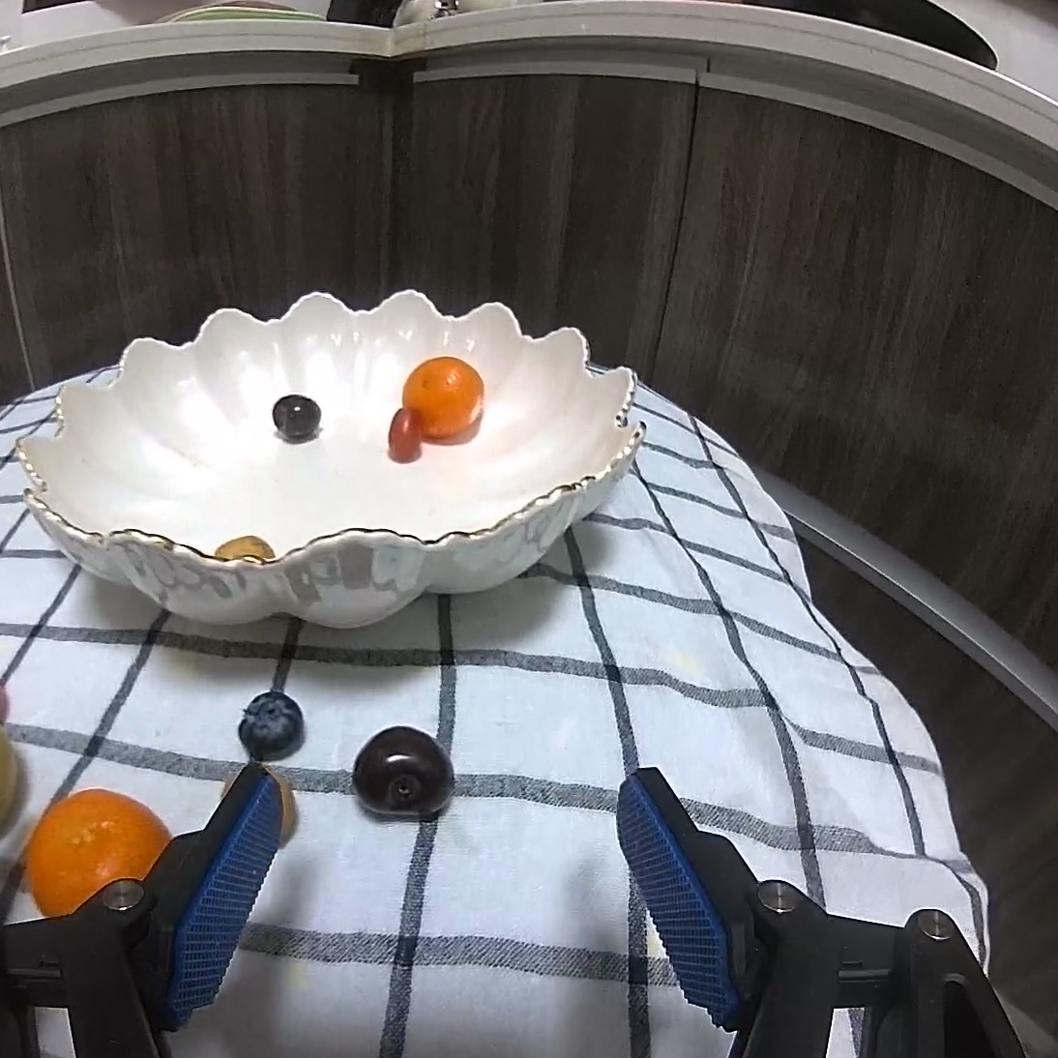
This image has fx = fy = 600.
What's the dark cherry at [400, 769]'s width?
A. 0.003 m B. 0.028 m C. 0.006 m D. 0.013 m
B.

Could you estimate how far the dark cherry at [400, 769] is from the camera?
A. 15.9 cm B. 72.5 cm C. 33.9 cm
A.

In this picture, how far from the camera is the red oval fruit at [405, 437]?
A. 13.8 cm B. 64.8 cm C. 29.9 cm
C.

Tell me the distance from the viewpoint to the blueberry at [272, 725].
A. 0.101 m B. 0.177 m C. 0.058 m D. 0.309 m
B.

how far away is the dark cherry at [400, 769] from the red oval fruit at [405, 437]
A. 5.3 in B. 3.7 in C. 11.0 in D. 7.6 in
D.

